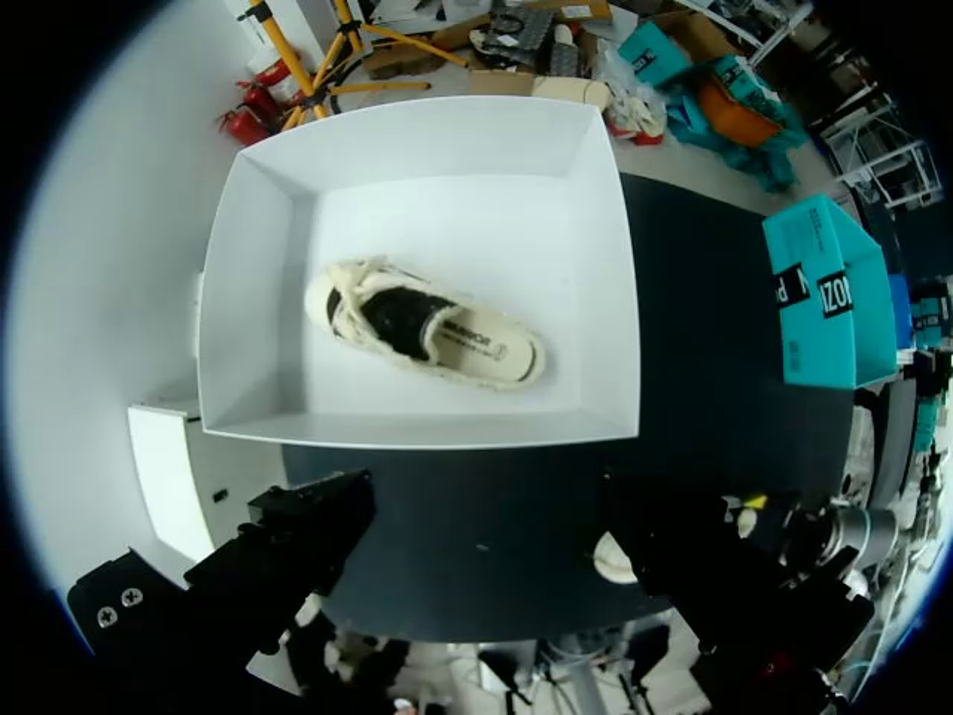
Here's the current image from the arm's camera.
the depth at the insole at (x=478, y=343), in centimetres? No need to be exact. Just the number.
31
With the gripper opened to 20 centimeters, will the shoe at (x=375, y=306) fit between the fingers? True or false?
true
how far away is the shoe at (x=375, y=306) from the camera in this shot
Measure in centimetres. No need to be exact. Just the number.
28
How far off is the white box at (x=487, y=194) from whoever took this picture, in centimetres? No need to be exact. Just the number.
34
Can you estimate how far the shoe at (x=375, y=306) is from the white box at (x=487, y=194), in centimetres? No need to be exact. Just the number.
19
